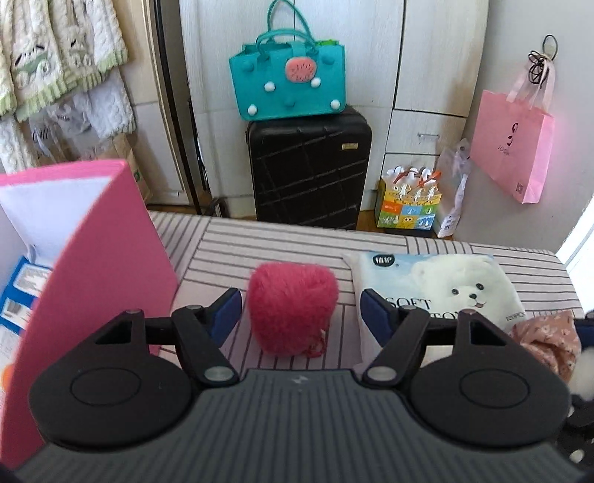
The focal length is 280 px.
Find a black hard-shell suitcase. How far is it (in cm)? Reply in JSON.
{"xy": [310, 163], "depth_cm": 76.0}
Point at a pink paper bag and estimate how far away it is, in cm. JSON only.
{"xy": [512, 141], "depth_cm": 58.1}
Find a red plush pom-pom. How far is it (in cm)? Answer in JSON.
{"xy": [291, 299], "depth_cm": 15.6}
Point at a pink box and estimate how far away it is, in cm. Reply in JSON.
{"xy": [83, 217], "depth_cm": 9.3}
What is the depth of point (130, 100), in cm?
85.9
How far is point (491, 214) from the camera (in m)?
0.797
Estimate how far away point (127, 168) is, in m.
0.124
